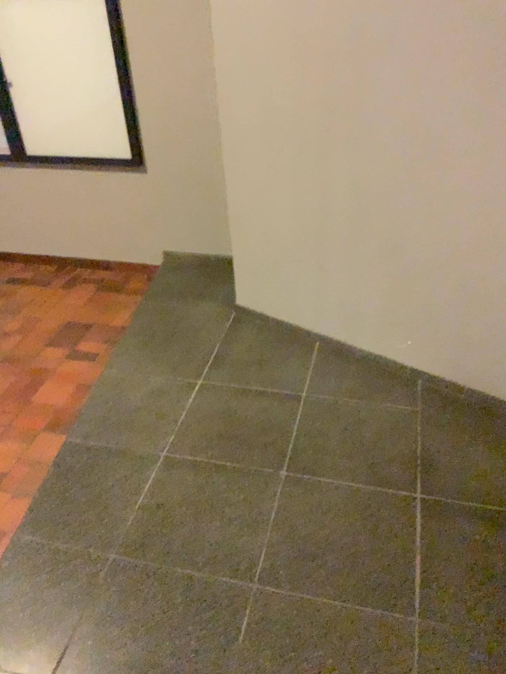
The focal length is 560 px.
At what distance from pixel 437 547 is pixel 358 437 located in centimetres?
64

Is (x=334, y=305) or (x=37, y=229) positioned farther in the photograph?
(x=37, y=229)

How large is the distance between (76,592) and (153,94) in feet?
9.76

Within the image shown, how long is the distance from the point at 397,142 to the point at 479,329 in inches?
37.5

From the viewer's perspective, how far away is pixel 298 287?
3256mm

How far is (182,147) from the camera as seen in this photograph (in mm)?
3828

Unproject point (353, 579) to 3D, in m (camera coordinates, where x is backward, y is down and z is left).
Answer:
(-2.08, 0.92, -0.37)

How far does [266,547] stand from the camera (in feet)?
7.25

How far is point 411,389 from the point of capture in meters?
2.93

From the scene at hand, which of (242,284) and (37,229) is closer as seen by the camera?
(242,284)

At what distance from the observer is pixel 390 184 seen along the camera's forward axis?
8.50 ft

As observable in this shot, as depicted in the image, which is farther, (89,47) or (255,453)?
(89,47)

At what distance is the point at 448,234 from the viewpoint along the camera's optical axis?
254 centimetres

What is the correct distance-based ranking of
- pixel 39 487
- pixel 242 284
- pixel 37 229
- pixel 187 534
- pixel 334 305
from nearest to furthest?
1. pixel 187 534
2. pixel 39 487
3. pixel 334 305
4. pixel 242 284
5. pixel 37 229

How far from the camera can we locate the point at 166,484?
2502 mm

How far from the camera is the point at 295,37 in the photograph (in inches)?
99.5

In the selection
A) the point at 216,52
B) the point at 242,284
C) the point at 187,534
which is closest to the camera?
the point at 187,534

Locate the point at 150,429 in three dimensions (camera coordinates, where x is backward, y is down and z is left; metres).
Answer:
(-2.80, 0.49, 0.51)

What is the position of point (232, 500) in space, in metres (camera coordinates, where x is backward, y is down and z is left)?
(-2.41, 0.73, 0.09)

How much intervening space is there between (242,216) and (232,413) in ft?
3.75

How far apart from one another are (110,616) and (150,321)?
1.94 m

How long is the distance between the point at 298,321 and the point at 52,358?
1.58 meters

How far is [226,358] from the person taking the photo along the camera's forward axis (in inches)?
128
